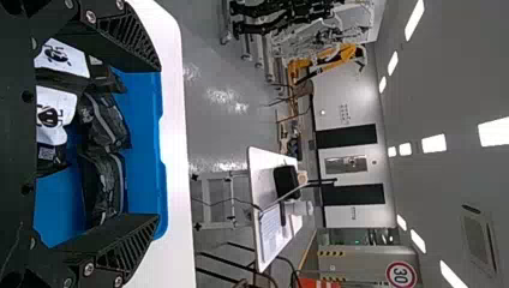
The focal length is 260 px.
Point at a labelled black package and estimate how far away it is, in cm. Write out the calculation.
Pixel: (103, 167)
Edge pixels: (82, 189), (125, 187)
Size in the image = sqrt((125 - 82)^2 + (189 - 187)^2) = 43 px
Actual size: about 5.9 cm
Depth = focal length * actual size / size in the image = 260 * 5.9 / 43 = 35.7 cm
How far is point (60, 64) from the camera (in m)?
0.31
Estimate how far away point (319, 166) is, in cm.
878.8
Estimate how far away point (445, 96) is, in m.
4.01
